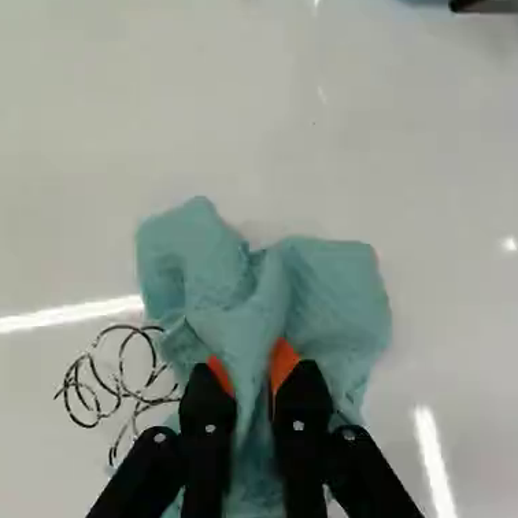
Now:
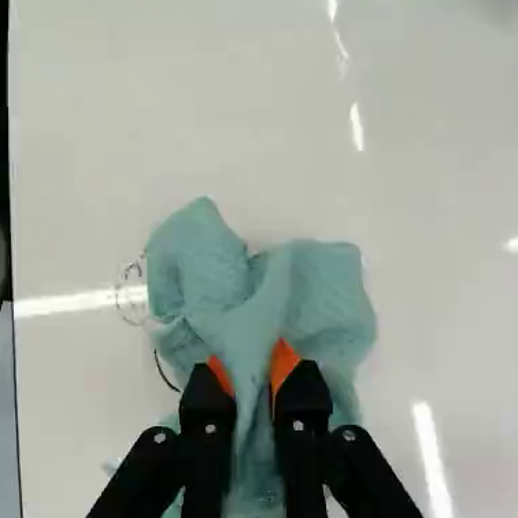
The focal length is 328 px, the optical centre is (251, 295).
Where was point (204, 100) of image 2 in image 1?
[166, 159]
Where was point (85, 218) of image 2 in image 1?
[33, 302]
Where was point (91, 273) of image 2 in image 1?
[40, 366]
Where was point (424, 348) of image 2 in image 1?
[421, 443]
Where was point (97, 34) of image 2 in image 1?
[45, 86]
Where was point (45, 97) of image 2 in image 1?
out of view
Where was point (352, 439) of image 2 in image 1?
on the gripper
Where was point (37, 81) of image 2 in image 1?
out of view
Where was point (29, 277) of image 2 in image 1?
out of view
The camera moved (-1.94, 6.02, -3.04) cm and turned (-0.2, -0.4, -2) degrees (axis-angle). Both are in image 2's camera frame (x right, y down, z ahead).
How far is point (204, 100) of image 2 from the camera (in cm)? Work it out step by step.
In image 1: (166, 159)
Lens distortion: small
With the camera's turn undone = (166, 159) rotated by (0.2, 0.4, 2) degrees = (173, 155)
Disparity in y = 155 - 100 = 55 px
Pixels from centre = 155 - 295 = -140 px
Depth = (focal length × move down - pixels from centre × move ahead) / disparity = (328 × 6.02 - (-140) × (-3.04)) / 55 = (1974.56 - 425.6) / 55 = 1548.96 / 55 = 28.2 cm
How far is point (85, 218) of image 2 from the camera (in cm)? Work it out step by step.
In image 1: (33, 302)
Lens distortion: small
With the camera's turn undone = (33, 302) rotated by (0.2, 0.4, 2) degrees = (36, 293)
Disparity in y = 293 - 218 = 75 px
Pixels from centre = 293 - 295 = -2 px
Depth = (focal length × move down - pixels from centre × move ahead) / disparity = (328 × 6.02 - (-2) × (-3.04)) / 75 = (1974.56 - 6.08) / 75 = 1968.48 / 75 = 26.2 cm
